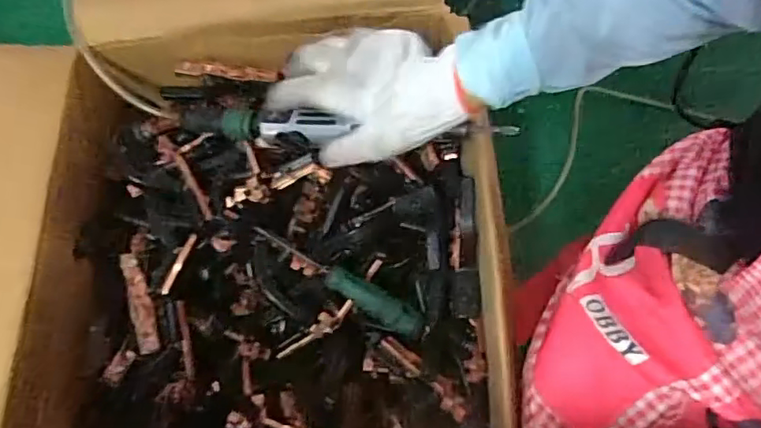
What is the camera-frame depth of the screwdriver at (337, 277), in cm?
52.5
